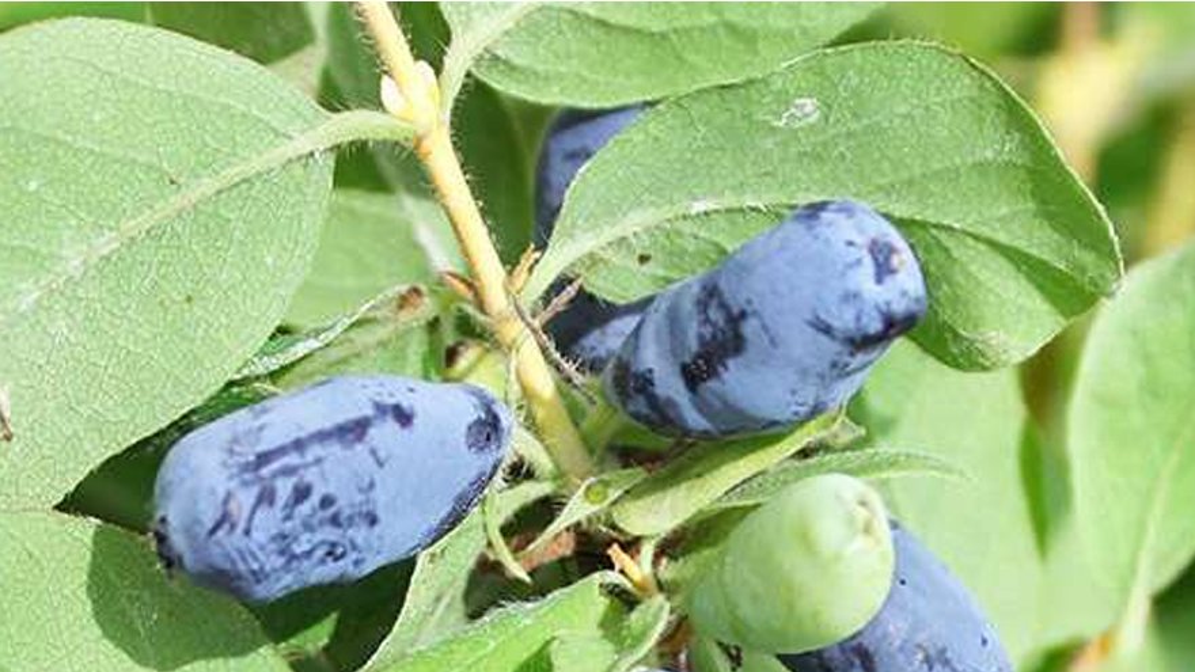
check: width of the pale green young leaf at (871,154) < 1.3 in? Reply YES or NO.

YES

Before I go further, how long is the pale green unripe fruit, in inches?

About 0.4 in

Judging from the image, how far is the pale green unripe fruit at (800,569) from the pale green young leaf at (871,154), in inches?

About 1.1 in

